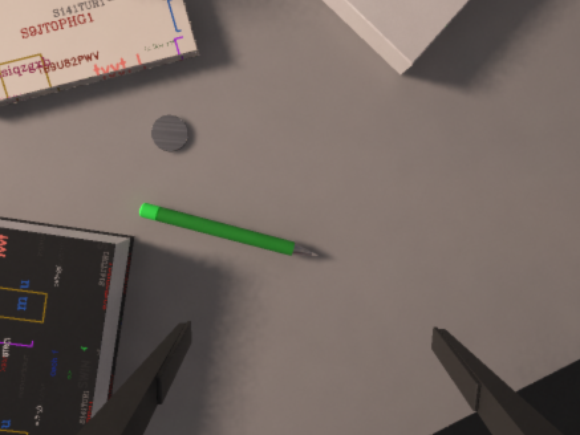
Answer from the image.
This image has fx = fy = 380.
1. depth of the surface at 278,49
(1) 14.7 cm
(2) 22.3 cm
(2) 22.3 cm
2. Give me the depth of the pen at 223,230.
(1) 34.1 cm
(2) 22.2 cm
(2) 22.2 cm
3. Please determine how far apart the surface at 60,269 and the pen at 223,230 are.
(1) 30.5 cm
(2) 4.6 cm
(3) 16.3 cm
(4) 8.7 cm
(4) 8.7 cm
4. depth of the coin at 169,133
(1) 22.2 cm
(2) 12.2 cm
(1) 22.2 cm
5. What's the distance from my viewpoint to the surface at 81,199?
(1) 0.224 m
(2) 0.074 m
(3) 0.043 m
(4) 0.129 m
(1) 0.224 m
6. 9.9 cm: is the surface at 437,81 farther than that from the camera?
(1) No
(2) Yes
(2) Yes
